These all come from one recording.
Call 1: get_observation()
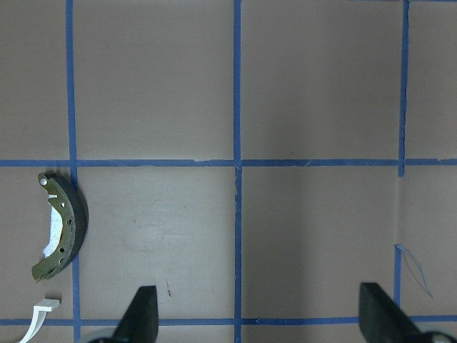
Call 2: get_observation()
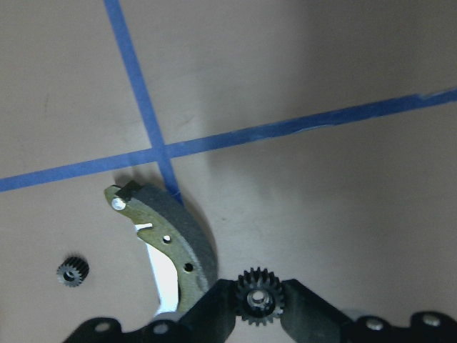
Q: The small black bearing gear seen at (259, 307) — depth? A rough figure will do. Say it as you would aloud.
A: Thirteen centimetres.
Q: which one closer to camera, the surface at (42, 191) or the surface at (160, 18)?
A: The surface at (160, 18).
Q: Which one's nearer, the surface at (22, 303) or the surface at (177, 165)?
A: The surface at (177, 165).
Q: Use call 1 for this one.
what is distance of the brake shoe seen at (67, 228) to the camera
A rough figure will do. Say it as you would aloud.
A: Forty-seven centimetres.
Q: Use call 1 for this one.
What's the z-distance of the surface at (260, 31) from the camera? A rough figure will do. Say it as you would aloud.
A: Forty-eight centimetres.
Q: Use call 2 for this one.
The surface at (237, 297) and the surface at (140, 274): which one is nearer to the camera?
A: The surface at (237, 297).
